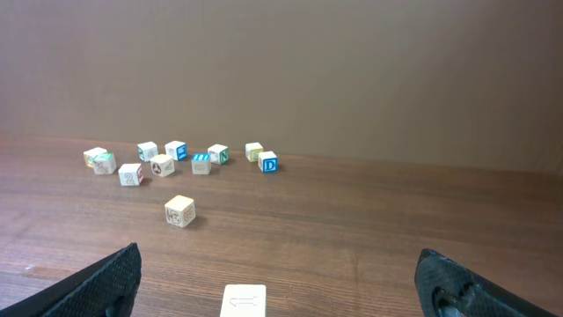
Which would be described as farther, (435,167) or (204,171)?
(435,167)

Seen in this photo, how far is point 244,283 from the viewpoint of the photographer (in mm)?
317

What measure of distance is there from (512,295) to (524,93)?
0.65 meters

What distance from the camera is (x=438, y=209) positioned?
0.46 meters

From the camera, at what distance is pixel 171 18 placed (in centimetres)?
55.2

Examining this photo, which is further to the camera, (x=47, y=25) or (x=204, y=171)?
(x=47, y=25)

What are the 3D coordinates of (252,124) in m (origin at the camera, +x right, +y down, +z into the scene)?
(-0.059, -0.073, 0.630)

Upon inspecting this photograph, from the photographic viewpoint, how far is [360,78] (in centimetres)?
56.0

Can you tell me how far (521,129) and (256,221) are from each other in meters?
0.56

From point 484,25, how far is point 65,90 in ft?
2.84

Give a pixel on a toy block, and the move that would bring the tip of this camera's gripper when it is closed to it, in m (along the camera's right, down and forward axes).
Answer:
(179, 210), offset (-0.135, 0.038, 0.294)

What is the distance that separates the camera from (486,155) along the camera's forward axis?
23.42 inches

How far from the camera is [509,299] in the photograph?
6.2 centimetres

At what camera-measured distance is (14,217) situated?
15.98 inches

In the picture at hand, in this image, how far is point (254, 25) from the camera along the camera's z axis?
54.0 cm

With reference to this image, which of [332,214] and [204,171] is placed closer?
[332,214]

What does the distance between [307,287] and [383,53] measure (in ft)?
1.44

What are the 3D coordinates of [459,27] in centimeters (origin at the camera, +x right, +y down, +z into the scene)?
(32.2, -23.1, 50.3)
